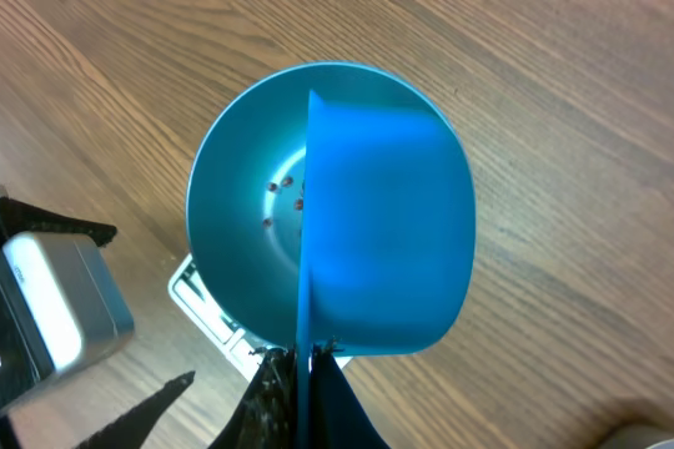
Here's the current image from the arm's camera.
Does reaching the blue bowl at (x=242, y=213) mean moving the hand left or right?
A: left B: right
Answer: A
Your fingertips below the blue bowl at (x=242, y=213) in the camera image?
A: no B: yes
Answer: B
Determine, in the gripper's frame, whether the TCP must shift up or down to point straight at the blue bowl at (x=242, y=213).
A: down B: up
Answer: A
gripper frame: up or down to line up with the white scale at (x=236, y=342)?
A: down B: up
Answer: A
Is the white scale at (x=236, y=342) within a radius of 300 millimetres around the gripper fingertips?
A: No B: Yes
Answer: B
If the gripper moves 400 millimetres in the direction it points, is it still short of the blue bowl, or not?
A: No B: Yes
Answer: A
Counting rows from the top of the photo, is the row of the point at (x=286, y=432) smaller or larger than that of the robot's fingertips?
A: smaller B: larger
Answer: B
